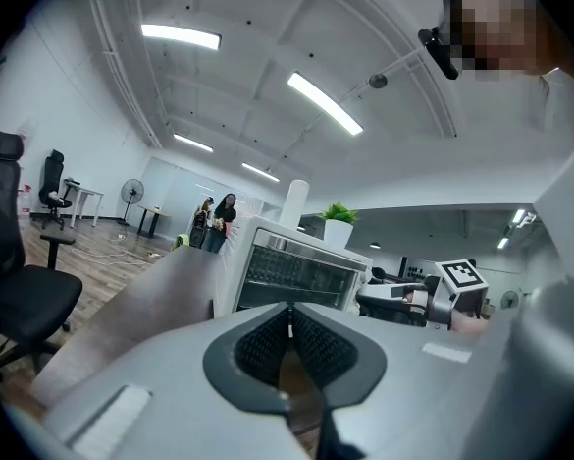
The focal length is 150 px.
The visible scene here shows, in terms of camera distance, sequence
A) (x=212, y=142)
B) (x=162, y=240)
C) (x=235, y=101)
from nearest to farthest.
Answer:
(x=235, y=101), (x=162, y=240), (x=212, y=142)

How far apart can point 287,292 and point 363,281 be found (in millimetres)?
246

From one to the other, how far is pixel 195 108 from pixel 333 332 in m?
5.179

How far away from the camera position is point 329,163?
166.80 inches

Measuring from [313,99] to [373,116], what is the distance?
1.496 m

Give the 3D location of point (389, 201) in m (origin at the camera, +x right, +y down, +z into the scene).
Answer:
(1.943, -0.562, 2.470)

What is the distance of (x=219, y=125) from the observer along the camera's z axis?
3645 millimetres

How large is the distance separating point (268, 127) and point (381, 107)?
8.922ft

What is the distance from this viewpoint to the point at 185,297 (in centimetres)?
36.0

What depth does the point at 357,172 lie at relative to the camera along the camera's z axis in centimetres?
328.8

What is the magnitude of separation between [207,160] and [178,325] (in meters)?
5.462

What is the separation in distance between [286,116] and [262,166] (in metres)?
2.283

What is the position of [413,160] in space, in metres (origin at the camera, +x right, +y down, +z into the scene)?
(2.340, -1.302, 2.100)

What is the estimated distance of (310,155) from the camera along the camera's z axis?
416.8 cm

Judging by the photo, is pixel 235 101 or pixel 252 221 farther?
pixel 235 101

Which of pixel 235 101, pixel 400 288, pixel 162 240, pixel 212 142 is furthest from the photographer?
pixel 212 142

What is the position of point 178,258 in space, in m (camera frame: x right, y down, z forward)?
(-0.550, 0.144, 0.644)

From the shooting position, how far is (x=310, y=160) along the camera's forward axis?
4407 millimetres

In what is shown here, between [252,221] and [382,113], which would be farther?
[382,113]

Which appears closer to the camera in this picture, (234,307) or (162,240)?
(234,307)

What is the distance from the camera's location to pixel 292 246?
29.7cm

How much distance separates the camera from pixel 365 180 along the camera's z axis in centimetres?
305.4

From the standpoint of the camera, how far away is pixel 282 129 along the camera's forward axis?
136.07 inches
